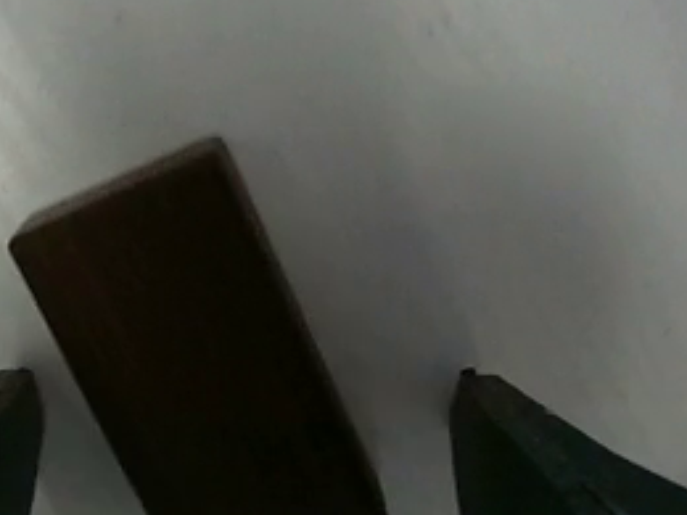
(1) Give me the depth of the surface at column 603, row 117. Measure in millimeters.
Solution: Depth: 143 millimetres.
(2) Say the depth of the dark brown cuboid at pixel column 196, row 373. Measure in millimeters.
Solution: I'd say 134 millimetres.
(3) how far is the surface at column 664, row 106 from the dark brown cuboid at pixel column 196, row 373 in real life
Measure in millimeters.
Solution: It comes to 72 millimetres.
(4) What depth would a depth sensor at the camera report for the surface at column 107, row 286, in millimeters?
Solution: Its depth is about 131 millimetres.
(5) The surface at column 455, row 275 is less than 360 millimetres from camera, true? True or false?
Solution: True.
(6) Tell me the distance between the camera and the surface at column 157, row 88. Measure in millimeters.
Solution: Roughly 137 millimetres.
